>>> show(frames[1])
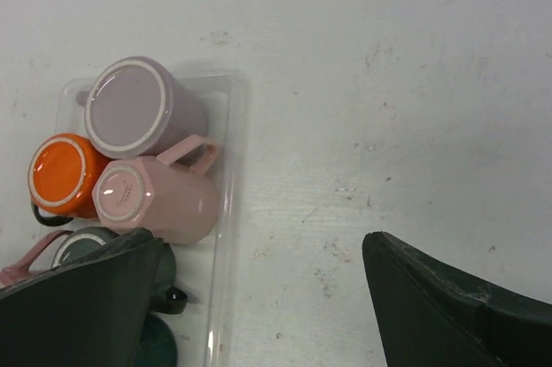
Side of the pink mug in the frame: left.
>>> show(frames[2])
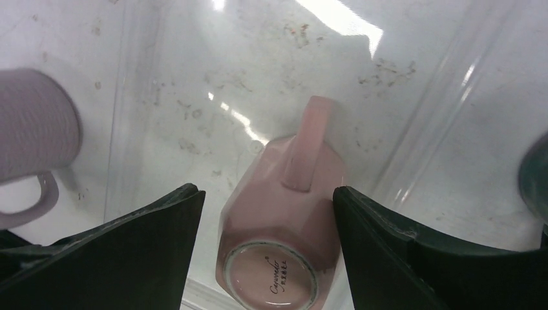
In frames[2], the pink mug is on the left.
